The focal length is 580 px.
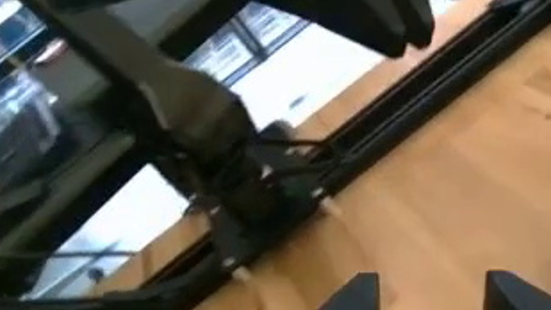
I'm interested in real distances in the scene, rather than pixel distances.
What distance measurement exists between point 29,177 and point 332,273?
65.1cm

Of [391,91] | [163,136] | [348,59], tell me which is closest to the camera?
[163,136]

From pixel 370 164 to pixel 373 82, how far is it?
0.487ft

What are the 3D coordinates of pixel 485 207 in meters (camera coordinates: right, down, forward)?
(0.163, 0.040, 0.428)

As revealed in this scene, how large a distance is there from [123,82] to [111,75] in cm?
1.1

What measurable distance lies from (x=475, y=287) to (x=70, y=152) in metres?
0.77

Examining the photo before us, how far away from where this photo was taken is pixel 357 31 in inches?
7.00

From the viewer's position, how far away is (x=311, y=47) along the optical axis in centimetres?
337.5

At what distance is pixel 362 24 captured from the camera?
0.572 feet

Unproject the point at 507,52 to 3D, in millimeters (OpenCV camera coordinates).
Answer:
(232, -104, 556)

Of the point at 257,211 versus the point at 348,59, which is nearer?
the point at 257,211

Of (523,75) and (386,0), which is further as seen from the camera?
(523,75)

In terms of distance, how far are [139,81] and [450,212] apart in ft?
0.91

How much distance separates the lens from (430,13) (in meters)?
0.17

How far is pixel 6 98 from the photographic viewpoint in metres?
3.57

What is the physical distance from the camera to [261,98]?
128.00 inches

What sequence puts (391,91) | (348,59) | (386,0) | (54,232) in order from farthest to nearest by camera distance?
1. (348,59)
2. (54,232)
3. (391,91)
4. (386,0)

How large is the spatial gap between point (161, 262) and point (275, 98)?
2.48 meters

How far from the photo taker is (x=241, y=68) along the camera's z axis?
372.8cm

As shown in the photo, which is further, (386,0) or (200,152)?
(200,152)

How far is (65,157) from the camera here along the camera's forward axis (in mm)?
992

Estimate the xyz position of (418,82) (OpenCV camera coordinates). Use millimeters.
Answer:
(152, -77, 604)

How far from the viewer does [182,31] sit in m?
0.95
